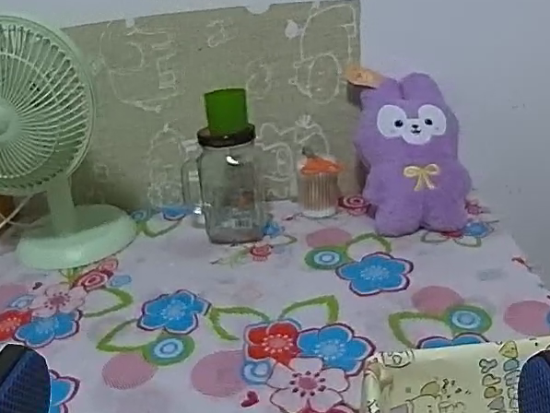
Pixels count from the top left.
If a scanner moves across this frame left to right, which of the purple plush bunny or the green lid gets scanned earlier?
The green lid.
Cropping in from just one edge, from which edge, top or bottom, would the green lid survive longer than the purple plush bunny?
Bottom.
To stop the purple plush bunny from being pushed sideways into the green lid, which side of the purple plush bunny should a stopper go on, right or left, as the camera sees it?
Left.
